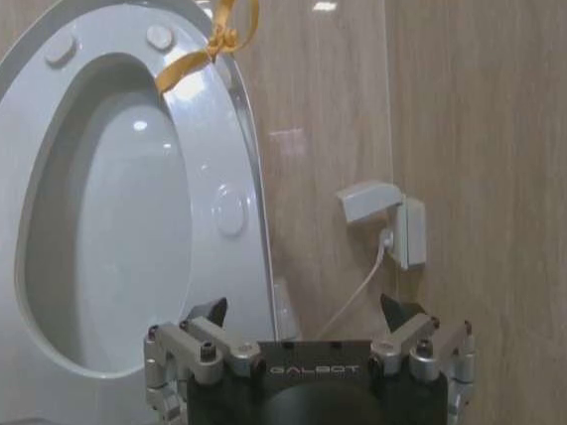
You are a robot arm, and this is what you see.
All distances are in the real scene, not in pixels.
est. distance the spot at (332, 160) to the spot at (90, 188) ... 0.444 m
straight-line distance the spot at (210, 227) to the spot at (252, 317) ... 0.088 m
viewer distance to the spot at (90, 188) ... 0.444 m
